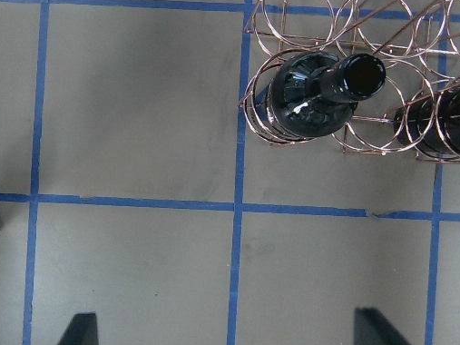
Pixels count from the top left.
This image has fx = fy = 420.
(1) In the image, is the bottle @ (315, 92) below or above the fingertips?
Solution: above
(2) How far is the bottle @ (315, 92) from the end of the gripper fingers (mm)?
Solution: 198
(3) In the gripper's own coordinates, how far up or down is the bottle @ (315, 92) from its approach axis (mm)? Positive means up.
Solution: 97
